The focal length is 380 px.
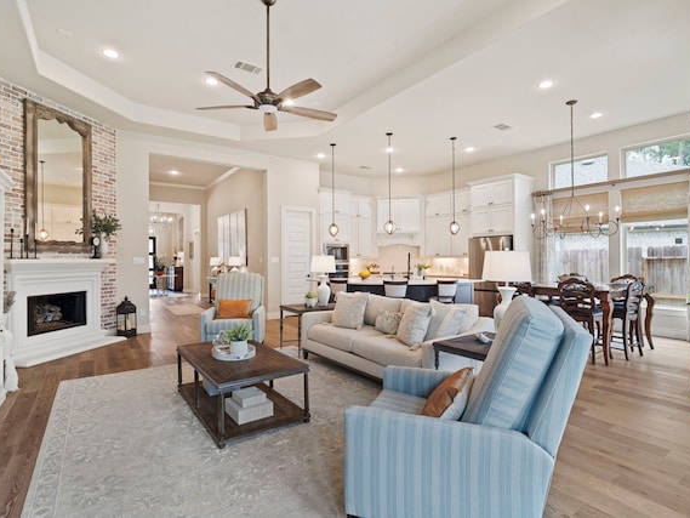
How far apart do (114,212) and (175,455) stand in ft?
16.3

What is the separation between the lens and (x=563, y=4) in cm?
311

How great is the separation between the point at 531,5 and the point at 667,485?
3.71 meters

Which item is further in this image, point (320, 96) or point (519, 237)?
point (519, 237)

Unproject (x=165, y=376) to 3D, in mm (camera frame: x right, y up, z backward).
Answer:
(-1879, -1235, -4080)

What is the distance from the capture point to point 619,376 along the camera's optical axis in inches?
155

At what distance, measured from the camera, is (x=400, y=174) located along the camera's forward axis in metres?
9.73

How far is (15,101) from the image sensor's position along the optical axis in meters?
4.80

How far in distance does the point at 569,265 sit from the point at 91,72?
8010mm

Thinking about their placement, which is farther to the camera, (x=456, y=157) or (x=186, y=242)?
(x=186, y=242)

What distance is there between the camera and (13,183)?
4816 mm

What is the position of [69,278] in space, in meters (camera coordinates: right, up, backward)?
(-3.79, -0.27, -5.41)

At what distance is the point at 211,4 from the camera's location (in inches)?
140

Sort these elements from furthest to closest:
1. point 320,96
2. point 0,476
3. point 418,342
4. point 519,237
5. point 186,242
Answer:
point 186,242
point 519,237
point 320,96
point 418,342
point 0,476

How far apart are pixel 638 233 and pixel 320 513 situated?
671cm

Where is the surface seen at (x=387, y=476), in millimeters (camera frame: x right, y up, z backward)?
(186, -941, -1655)

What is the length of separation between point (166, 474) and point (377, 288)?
15.8 feet

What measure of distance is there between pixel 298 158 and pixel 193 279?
817cm

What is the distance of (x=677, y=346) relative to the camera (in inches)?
204

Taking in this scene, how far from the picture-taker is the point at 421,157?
8.07 metres

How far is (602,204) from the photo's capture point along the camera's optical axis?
6.42 metres

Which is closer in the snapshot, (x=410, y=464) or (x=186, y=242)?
(x=410, y=464)

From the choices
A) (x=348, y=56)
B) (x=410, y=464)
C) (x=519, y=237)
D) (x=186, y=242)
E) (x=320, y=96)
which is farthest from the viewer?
(x=186, y=242)
